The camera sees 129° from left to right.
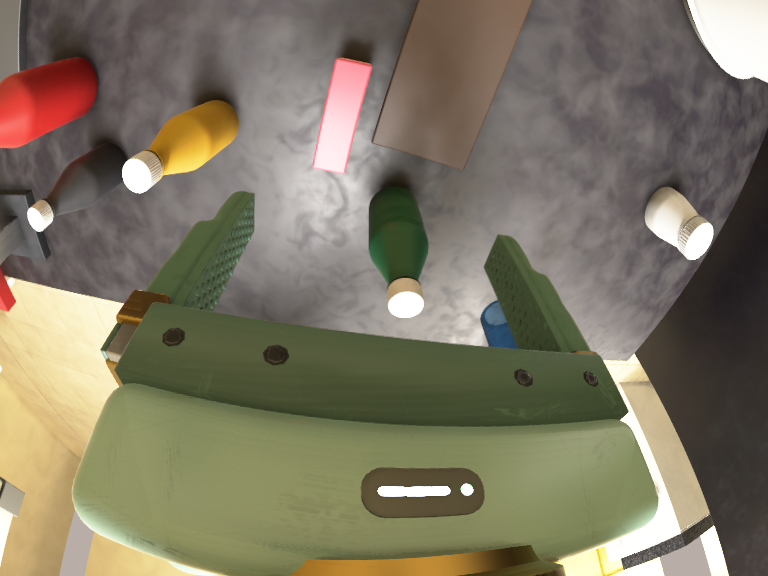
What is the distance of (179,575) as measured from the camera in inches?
92.20

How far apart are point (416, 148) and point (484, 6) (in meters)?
0.16

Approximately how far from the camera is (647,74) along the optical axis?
253 millimetres

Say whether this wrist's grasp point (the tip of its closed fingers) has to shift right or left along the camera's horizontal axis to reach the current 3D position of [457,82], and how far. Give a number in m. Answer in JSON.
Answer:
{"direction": "right", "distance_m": 0.072}

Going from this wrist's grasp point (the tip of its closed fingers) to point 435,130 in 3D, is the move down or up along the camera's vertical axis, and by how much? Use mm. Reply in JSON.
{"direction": "up", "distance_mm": 128}

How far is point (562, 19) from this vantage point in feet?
0.76

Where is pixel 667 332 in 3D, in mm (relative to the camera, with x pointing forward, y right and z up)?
(614, 680, -107)

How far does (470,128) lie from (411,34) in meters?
0.11

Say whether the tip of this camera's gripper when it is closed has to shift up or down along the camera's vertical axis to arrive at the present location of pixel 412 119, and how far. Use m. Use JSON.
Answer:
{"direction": "up", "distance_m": 0.135}

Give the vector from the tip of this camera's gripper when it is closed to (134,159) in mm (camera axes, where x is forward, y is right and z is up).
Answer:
(19, -160, 58)

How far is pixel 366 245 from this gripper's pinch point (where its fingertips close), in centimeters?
24.8

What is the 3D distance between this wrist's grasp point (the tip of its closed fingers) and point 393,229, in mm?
132

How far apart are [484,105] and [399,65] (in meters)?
0.09

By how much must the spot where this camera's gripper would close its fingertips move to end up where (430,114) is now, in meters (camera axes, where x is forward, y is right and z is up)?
(0.145, 0.048, 0.140)

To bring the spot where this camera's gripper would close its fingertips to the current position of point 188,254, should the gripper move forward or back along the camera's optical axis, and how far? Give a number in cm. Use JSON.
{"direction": "back", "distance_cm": 5.7}

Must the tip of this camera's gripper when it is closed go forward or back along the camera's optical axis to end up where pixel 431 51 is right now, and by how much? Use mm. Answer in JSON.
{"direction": "forward", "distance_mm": 105}

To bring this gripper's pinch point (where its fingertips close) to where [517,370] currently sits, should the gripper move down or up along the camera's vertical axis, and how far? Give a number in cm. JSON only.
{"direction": "down", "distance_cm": 4.4}

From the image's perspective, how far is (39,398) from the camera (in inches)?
87.24

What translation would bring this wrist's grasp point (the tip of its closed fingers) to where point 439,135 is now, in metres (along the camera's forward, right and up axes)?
(0.159, 0.058, 0.124)

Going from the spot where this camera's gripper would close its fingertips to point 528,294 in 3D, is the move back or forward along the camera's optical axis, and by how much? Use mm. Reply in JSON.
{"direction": "back", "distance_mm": 30}
